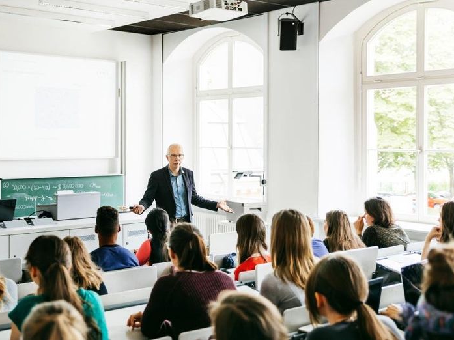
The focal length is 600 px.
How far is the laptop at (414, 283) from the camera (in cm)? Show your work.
Edge pixels: (418, 262), (412, 305)
Physical span ≈ 20.8 cm
Span in the image = √((418 - 412)² + (305 - 262)²) = 43 px
Distance from the camera = focal length × physical span / span in the image = 600 × 20.8 / 43 = 290.2 cm
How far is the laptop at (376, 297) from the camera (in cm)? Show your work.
Edge pixels: (382, 277), (376, 313)
Physical span ≈ 16.6 cm
Span in the image = √((382 - 376)² + (313 - 277)²) = 36 px
Distance from the camera = focal length × physical span / span in the image = 600 × 16.6 / 36 = 276.7 cm
